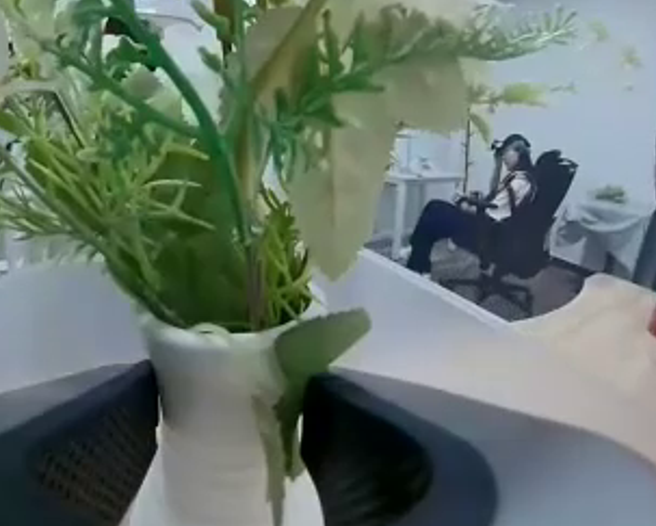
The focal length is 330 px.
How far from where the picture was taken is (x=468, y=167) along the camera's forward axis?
11.066 feet

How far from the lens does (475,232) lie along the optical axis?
2.123 meters

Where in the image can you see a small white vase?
(215, 514)

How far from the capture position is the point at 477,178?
3345mm

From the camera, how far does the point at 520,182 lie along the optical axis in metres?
1.946

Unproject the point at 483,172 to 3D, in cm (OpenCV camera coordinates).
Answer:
(162.1, -86.9, 329.0)

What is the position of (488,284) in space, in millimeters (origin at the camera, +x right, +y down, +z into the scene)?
(1124, 169, 2344)

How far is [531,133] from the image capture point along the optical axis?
2.785 metres

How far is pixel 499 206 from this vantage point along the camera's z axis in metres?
2.006

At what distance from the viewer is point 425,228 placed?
2.463m

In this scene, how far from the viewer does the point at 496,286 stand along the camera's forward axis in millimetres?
2315
